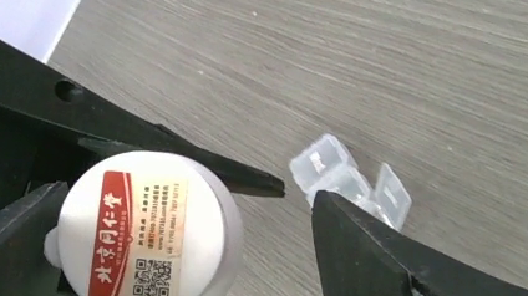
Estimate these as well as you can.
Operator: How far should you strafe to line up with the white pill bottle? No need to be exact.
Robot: Left: 1 cm
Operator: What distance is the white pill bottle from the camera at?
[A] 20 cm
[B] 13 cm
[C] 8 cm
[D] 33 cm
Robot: B
